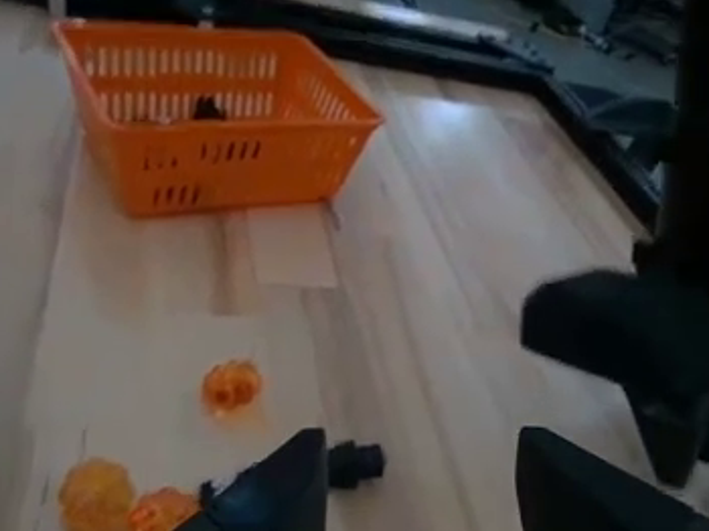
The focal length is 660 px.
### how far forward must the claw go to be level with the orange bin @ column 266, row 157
roughly 10.3 inches

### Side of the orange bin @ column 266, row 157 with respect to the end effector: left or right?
left

